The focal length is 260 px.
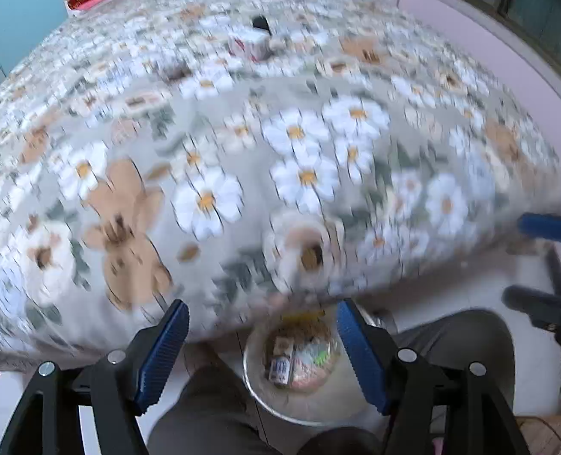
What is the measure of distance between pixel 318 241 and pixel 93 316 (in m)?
0.23

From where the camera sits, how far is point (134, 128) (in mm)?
277

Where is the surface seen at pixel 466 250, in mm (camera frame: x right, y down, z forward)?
(263, 29, 303)

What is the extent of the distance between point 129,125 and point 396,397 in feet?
1.20

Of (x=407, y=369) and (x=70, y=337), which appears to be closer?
(x=407, y=369)

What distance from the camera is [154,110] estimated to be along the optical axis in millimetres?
297

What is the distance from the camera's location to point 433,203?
0.27 metres

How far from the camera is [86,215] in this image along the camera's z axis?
0.734ft

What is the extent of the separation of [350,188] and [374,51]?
37.1 cm

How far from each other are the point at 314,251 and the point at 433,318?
0.72 metres

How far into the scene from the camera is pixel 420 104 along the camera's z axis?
31.9cm

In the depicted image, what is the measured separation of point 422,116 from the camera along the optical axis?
0.996 ft

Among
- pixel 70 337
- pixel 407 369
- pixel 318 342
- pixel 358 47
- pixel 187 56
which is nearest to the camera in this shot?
pixel 407 369

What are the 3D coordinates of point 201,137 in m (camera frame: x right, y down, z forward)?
(-0.084, -0.100, 0.265)

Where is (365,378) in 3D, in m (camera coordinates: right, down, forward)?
(0.031, 0.053, 0.079)

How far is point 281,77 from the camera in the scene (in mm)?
340

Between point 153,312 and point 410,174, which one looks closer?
point 153,312

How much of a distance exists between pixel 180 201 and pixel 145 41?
0.50 metres

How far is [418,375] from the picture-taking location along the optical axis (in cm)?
6.3

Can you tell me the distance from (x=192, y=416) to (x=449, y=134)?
0.53 metres

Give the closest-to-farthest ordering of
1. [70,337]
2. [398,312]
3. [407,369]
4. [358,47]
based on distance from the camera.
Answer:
[407,369] → [70,337] → [358,47] → [398,312]

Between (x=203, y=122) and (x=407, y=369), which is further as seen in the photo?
(x=203, y=122)

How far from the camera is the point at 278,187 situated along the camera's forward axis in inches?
9.37
